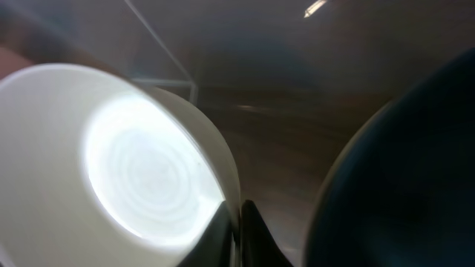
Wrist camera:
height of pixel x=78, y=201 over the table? Roughly 5.8 cm.
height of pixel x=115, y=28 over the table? Roughly 0.0 cm.
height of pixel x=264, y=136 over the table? Roughly 0.0 cm.
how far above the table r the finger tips Roughly 7.3 cm.
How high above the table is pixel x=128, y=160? Roughly 5.7 cm.
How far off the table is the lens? Roughly 16.9 cm.
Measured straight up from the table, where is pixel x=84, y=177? Roughly 5.7 cm.
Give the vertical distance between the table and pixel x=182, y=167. Roughly 5.4 cm.
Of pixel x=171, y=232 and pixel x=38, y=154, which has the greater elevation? Pixel x=38, y=154.
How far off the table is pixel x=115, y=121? Roughly 6.4 cm.
